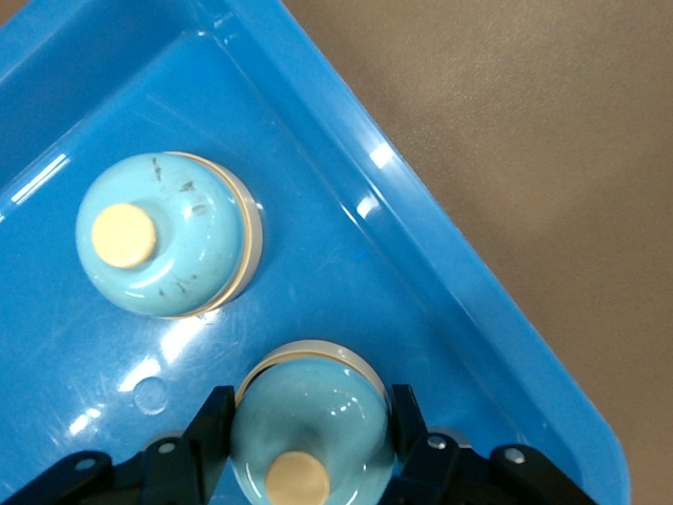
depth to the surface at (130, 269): 129 mm
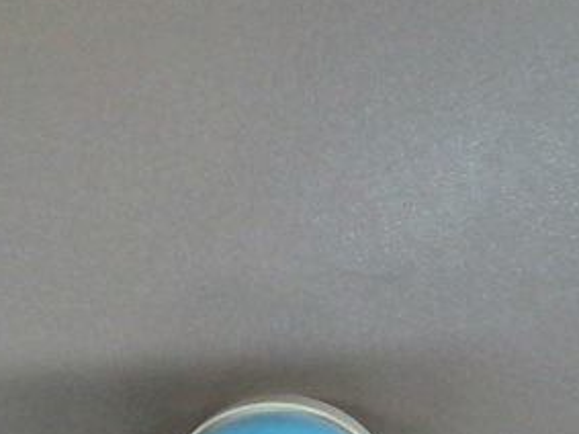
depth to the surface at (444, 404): 199 mm
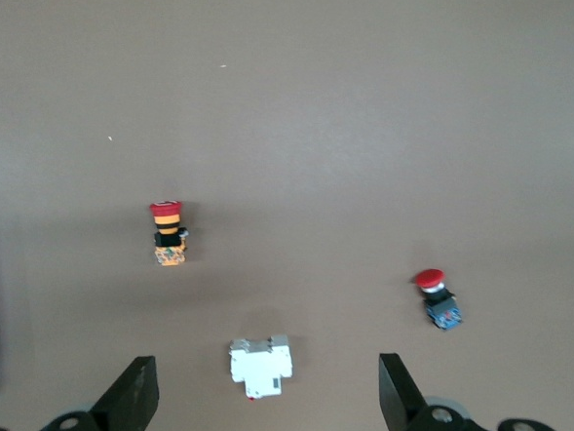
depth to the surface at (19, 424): 503 mm
